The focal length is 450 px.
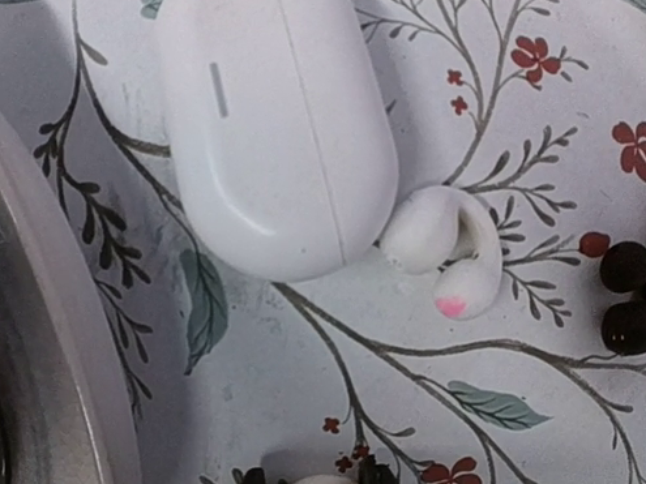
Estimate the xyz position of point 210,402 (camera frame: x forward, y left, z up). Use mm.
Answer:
(92, 25, -35)

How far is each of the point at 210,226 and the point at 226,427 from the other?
48 mm

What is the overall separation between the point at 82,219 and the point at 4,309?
0.028 m

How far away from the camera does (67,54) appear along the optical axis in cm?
9.1

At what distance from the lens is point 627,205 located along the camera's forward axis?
0.093 metres

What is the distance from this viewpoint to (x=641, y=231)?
3.67 inches

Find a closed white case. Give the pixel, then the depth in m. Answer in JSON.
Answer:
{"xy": [277, 103], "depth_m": 0.069}

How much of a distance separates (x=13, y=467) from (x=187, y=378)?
0.175 feet

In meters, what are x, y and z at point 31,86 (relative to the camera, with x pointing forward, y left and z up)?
(0.091, 0.073, 0.040)

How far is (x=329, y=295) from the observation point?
0.303 feet

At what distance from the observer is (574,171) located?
9.3 cm

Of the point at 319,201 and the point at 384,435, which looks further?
the point at 384,435

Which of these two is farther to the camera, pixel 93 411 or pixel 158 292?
pixel 158 292

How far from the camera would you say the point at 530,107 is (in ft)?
0.304

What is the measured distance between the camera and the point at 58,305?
0.210 ft

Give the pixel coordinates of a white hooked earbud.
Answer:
(454,253)

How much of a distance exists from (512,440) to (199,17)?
0.367 ft

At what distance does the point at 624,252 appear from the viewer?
8.6cm
